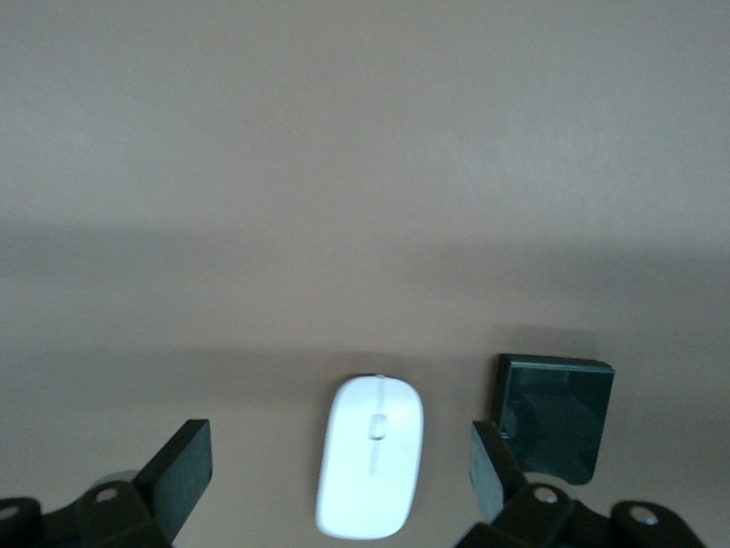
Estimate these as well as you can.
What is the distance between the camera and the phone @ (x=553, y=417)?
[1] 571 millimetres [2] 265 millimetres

2

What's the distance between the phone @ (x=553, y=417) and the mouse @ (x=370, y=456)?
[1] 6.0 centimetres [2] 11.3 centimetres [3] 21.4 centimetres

2

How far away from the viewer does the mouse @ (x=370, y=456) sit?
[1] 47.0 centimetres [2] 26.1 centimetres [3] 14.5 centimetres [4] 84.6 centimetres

2

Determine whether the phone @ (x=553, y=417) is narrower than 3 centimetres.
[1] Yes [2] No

2

